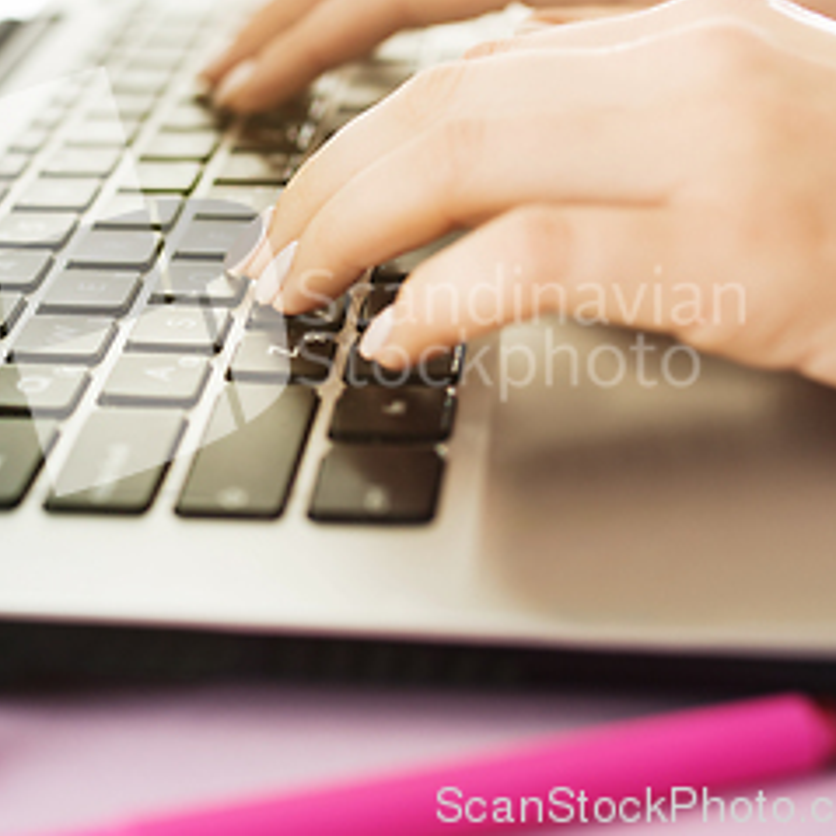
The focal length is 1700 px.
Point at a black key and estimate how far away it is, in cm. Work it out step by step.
Location: (250, 452)
Endpoints: (204, 515), (295, 390)
Apparent size = √((295 - 204)² + (515 - 390)²) = 155 px
Actual size ≈ 2.3 cm
Distance = focal length × actual size / apparent size = 1700 × 2.3 / 155 = 25.2 cm
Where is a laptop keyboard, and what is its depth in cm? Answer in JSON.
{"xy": [120, 330], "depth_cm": 29.1}
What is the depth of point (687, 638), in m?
0.218
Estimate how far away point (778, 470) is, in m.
0.242
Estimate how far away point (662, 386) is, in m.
0.264
